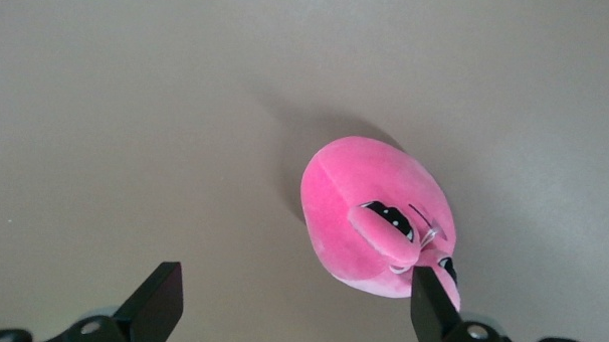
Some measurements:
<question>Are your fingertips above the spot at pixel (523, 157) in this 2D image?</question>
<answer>no</answer>
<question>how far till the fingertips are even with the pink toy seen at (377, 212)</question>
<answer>0.151 meters</answer>
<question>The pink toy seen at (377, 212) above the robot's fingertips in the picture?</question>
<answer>yes</answer>
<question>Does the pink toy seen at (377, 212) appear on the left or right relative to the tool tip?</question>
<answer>right</answer>
